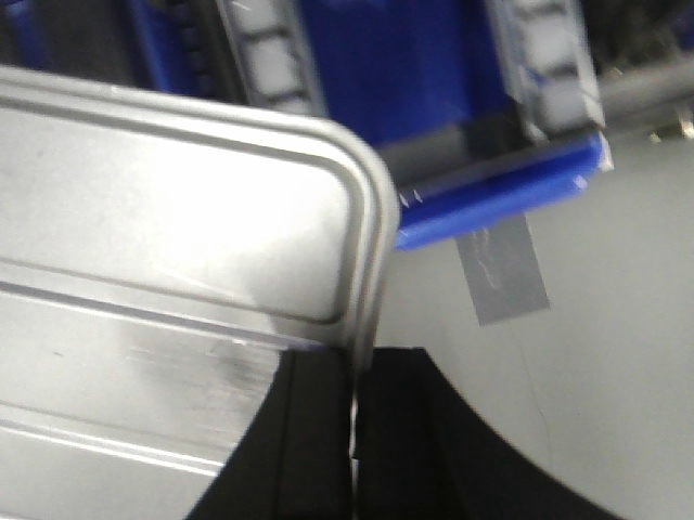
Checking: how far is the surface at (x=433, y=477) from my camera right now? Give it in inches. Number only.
2.9
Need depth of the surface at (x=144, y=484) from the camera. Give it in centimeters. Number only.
14.3
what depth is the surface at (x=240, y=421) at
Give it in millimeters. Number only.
136
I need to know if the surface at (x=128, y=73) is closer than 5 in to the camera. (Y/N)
N
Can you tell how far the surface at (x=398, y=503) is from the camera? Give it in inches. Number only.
2.8
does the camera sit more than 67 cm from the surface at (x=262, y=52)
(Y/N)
N
